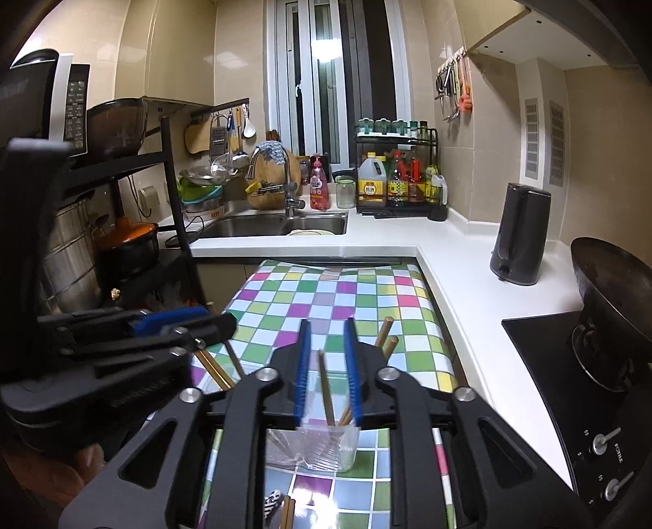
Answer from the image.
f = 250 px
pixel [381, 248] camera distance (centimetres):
76.9
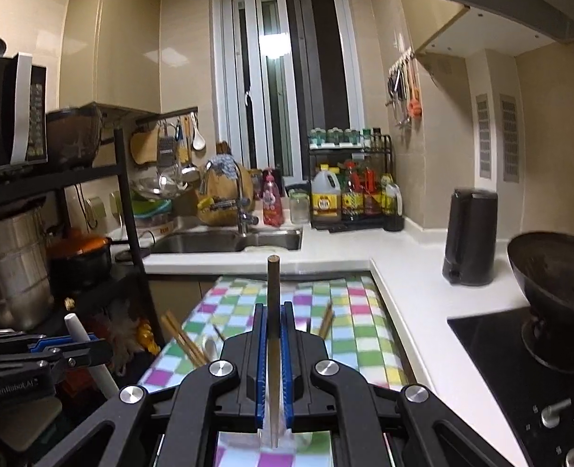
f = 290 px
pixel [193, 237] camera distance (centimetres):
140.1
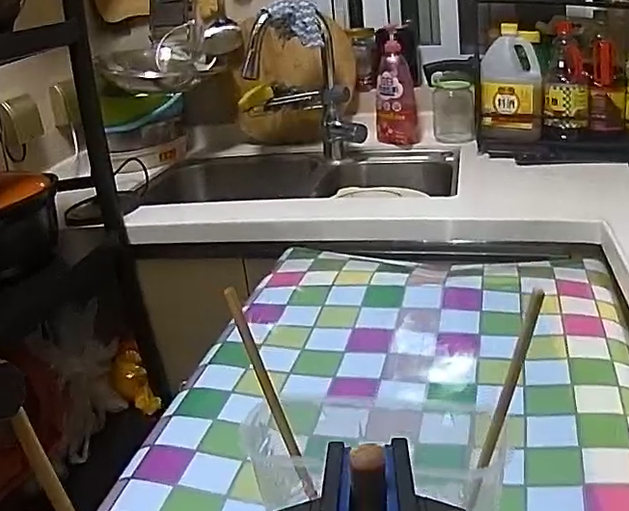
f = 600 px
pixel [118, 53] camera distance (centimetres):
138.9
